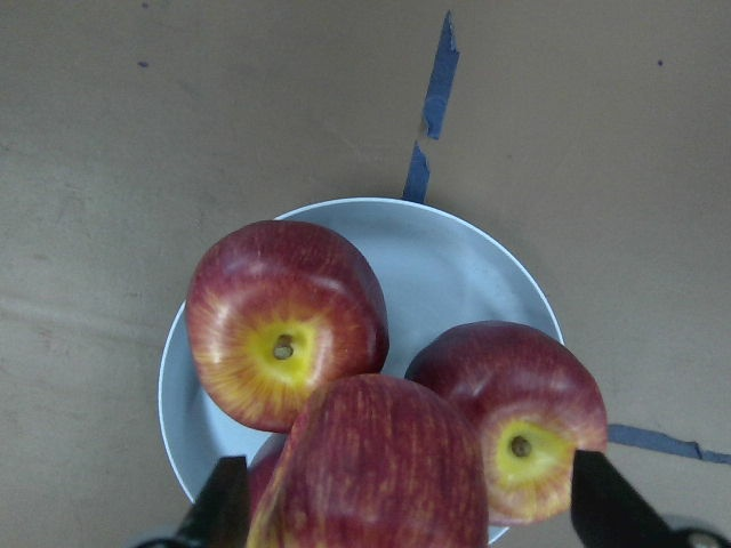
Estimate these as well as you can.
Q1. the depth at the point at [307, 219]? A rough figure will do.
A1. 22 cm

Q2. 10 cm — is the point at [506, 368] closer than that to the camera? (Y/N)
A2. N

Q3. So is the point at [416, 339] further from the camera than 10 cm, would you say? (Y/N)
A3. Y

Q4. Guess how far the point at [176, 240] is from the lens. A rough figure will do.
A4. 24 cm

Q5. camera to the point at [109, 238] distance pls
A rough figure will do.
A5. 24 cm

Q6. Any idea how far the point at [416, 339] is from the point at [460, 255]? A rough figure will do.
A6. 5 cm

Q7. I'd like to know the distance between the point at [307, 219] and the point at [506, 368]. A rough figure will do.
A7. 10 cm

